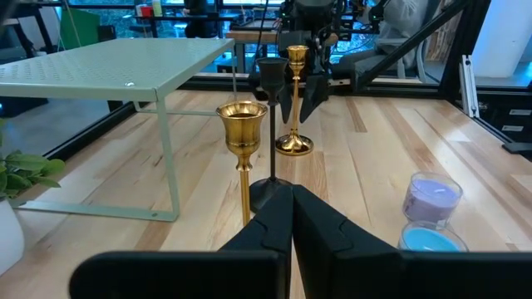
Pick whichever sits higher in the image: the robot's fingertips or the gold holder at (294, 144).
the gold holder at (294, 144)
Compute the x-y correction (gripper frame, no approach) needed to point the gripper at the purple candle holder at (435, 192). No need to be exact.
right: 18 cm / down: 9 cm
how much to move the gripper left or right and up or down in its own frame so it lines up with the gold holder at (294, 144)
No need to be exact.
right: 3 cm / down: 9 cm
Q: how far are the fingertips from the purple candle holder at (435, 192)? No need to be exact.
26 cm
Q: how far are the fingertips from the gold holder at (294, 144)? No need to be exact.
35 cm
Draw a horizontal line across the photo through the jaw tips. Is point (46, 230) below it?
yes
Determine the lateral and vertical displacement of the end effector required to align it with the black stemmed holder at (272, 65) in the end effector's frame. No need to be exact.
left: 1 cm / up: 5 cm
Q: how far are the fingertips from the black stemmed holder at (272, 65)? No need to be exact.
19 cm
